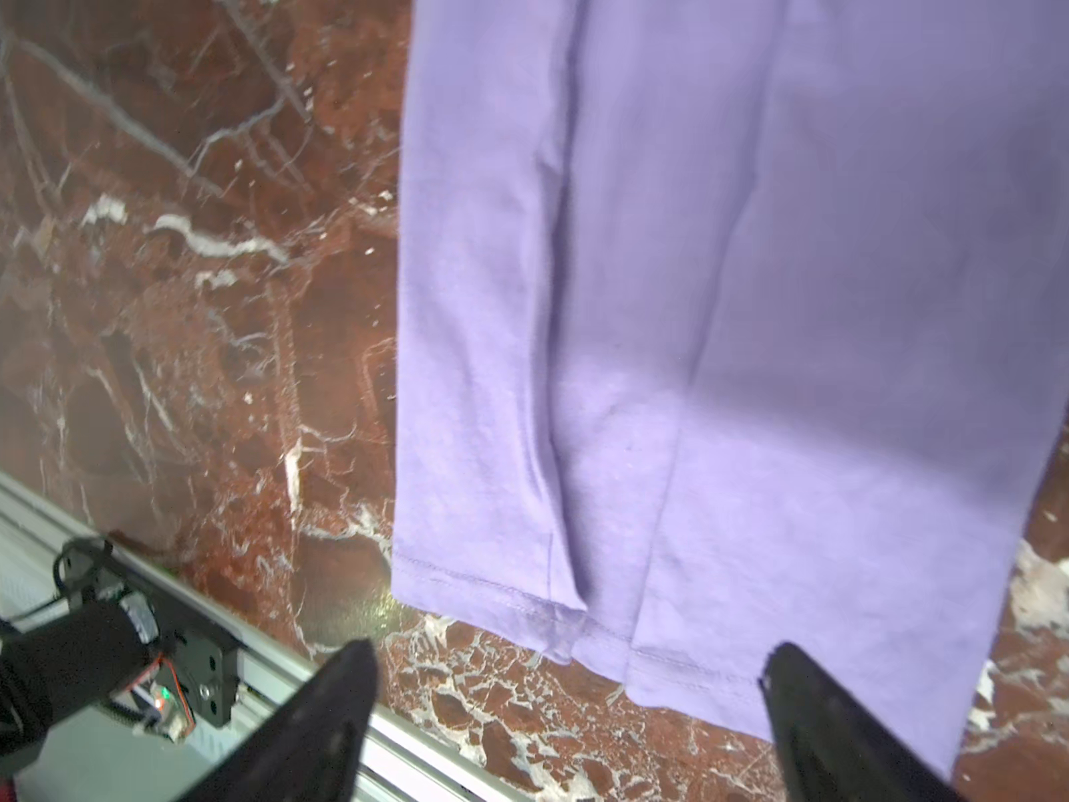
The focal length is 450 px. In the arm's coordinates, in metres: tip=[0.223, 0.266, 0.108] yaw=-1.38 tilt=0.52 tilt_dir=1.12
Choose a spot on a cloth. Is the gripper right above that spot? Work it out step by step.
Cloth: at (770, 226)
Spot straight below the gripper: (661, 499)
Offset right in the image ≈ 0.034 m
Offset up in the image ≈ 0.095 m
Image right, in the arm's axes = (cos(yaw), sin(yaw)) = (cos(-1.38), sin(-1.38)) = (0.190, -0.982)
Image up, in the arm's axes = (-sin(yaw), cos(yaw)) = (0.982, 0.190)
Move = offset right · image right + offset up · image up = 0.034 · (0.190, -0.982) + 0.095 · (0.982, 0.190) = (0.100, -0.015) m
New position = tip + move = (0.223, 0.266) + (0.100, -0.015) = (0.323, 0.251) m
Distance to move = √(0.100² + (-0.015)²) = 0.101 m
Lined up (within 0.02 m)? 0.101 ≥ 0.02, so no
